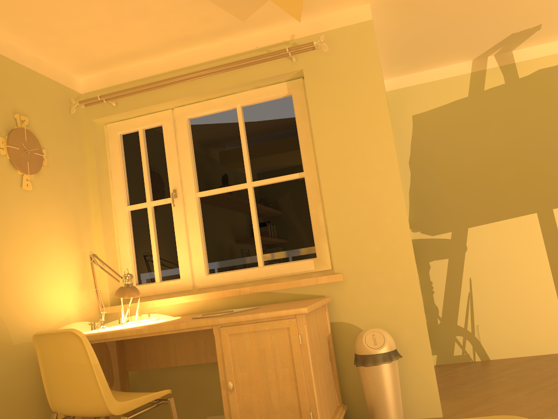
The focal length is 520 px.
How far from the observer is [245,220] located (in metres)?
3.35

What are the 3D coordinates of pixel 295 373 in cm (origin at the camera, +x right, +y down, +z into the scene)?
(8, 74, 233)

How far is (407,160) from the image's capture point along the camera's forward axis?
4.35 m

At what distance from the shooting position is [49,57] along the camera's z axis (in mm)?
3194

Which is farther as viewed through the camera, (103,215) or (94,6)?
(103,215)

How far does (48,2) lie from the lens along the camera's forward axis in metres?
2.63

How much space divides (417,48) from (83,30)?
235cm

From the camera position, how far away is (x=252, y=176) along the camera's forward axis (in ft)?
11.0

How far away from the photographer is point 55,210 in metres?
3.10

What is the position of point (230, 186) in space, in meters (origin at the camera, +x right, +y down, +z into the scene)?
(-0.32, -0.15, 3.38)

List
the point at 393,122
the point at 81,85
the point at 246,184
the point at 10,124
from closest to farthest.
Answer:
the point at 10,124
the point at 246,184
the point at 81,85
the point at 393,122

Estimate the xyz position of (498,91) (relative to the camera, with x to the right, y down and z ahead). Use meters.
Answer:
(1.78, -0.96, 4.21)

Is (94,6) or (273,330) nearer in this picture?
(273,330)

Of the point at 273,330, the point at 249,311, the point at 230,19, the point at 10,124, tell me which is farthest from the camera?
the point at 230,19

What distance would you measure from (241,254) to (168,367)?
2.67 feet

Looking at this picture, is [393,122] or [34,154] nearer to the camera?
[34,154]

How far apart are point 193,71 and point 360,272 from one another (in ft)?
5.47

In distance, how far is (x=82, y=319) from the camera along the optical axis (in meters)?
3.16

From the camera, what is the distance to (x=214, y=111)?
345cm

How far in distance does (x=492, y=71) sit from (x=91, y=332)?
358cm

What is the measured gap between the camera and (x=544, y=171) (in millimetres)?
4071

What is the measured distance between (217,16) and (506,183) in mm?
2606

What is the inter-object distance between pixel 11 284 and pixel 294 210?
5.36 ft
